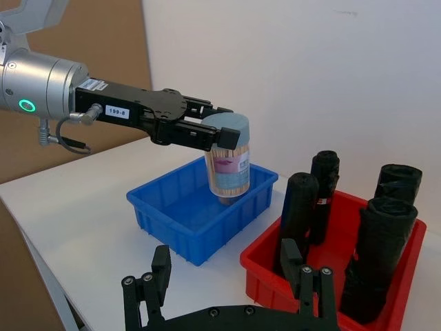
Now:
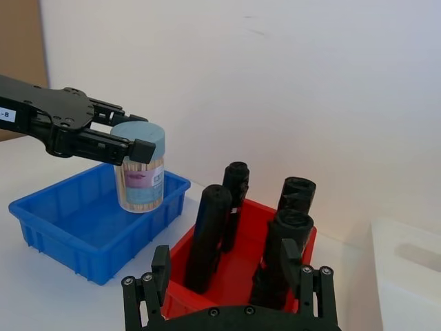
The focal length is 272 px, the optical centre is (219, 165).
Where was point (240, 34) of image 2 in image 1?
[326, 17]
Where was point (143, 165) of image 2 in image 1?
[230, 152]
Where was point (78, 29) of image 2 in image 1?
[173, 42]
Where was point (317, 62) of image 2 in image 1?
[422, 31]
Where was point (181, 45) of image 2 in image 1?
[264, 40]
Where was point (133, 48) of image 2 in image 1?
[219, 50]
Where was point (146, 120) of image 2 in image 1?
[231, 111]
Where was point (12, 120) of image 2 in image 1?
[127, 117]
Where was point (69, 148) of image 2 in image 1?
[168, 137]
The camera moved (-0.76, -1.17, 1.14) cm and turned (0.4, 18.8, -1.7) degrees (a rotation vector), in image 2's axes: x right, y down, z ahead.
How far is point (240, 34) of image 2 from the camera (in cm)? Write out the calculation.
Match in image 1: (326, 17)
Lens distortion: small
Without the rotation = (326, 17) rotated by (-0.4, -18.8, 1.7) degrees = (235, 31)
Disparity in x = 235 − 240 = -5 px, too small to triangulate
Depth by eye ≈ 50.8 cm
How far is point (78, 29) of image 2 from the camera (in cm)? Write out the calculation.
Match in image 1: (173, 42)
Lens distortion: small
Without the rotation = (173, 42) rotated by (-0.4, -18.8, 1.7) degrees = (77, 27)
Disparity in y = 27 − 29 = -2 px, too small to triangulate
Depth by eye ≈ 66.8 cm
